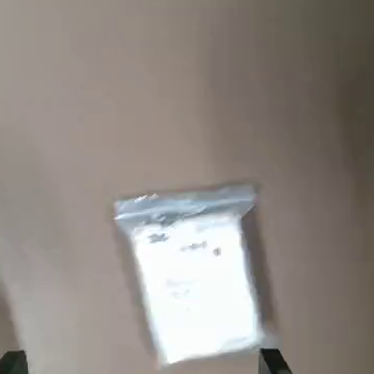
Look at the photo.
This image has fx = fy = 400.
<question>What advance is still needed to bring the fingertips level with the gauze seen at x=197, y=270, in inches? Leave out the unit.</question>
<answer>4.8</answer>
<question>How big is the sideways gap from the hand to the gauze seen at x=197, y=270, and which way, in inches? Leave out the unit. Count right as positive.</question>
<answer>1.1</answer>
